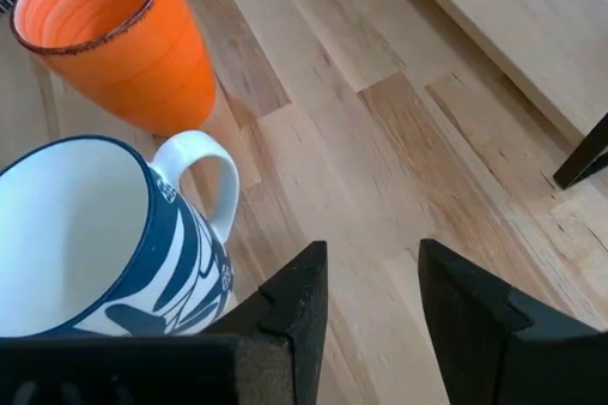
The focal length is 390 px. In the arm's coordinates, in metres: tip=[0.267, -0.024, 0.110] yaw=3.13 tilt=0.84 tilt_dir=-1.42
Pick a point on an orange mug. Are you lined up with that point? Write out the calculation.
Orange mug: at (121, 35)
Where the gripper would land if lowered straight down: (396, 321)
Offset right in the picture ≈ -0.127 m
Offset up in the picture ≈ 0.126 m
Picture right, in the arm's axes = (cos(yaw), sin(yaw)) = (cos(3.13), sin(3.13)) = (-1.000, 0.012)
Picture up, in the arm's axes = (-sin(yaw), cos(yaw)) = (-0.012, -1.000)
Move = offset right × picture right + offset up × picture up = -0.127 × (-1.000, 0.012) + 0.126 × (-0.012, -1.000) = (0.125, -0.128) m
New position = tip + move = (0.267, -0.024) + (0.125, -0.128) = (0.392, -0.152) m
Distance to move = √(0.125² + (-0.128)²) = 0.179 m
Lined up (within 0.02 m)? 0.179 ≥ 0.02, so no
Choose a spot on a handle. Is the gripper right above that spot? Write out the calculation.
Handle: at (190, 146)
Where the gripper would land if lowered straight down: (396, 321)
Offset right in the picture ≈ -0.081 m
Offset up in the picture ≈ 0.060 m
Picture right, in the arm's axes = (cos(yaw), sin(yaw)) = (cos(3.13), sin(3.13)) = (-1.000, 0.012)
Picture up, in the arm's axes = (-sin(yaw), cos(yaw)) = (-0.012, -1.000)
Move = offset right × picture right + offset up × picture up = -0.081 × (-1.000, 0.012) + 0.060 × (-0.012, -1.000) = (0.080, -0.061) m
New position = tip + move = (0.267, -0.024) + (0.080, -0.061) = (0.347, -0.085) m
Distance to move = √(0.080² + (-0.061)²) = 0.101 m
Lined up (within 0.02 m)? 0.101 ≥ 0.02, so no
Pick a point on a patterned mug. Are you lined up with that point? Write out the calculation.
Patterned mug: at (89, 259)
Where the gripper would land if lowered straight down: (396, 321)
Offset right in the picture ≈ -0.138 m
Offset up in the picture ≈ 0.019 m
Picture right, in the arm's axes = (cos(yaw), sin(yaw)) = (cos(3.13), sin(3.13)) = (-1.000, 0.012)
Picture up, in the arm's axes = (-sin(yaw), cos(yaw)) = (-0.012, -1.000)
Move = offset right × picture right + offset up × picture up = -0.138 × (-1.000, 0.012) + 0.019 × (-0.012, -1.000) = (0.138, -0.021) m
New position = tip + move = (0.267, -0.024) + (0.138, -0.021) = (0.405, -0.045) m
Distance to move = √(0.138² + (-0.021)²) = 0.140 m
Lined up (within 0.02 m)? 0.140 ≥ 0.02, so no
